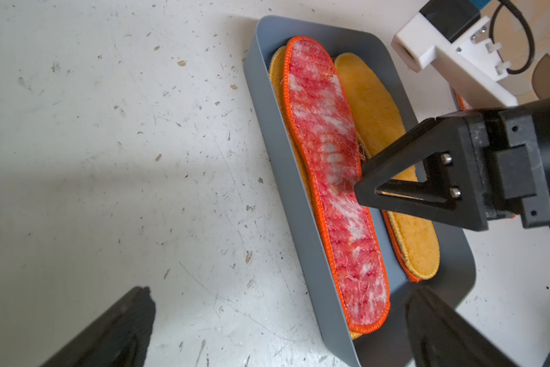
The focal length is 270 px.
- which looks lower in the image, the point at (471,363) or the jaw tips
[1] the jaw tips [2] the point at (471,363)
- [2] the point at (471,363)
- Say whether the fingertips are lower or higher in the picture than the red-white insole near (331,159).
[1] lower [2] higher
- [1] lower
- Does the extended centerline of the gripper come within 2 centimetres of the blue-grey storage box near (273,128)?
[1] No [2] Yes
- [2] Yes
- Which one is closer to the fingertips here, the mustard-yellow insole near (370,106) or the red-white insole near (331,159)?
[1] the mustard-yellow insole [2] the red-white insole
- [2] the red-white insole
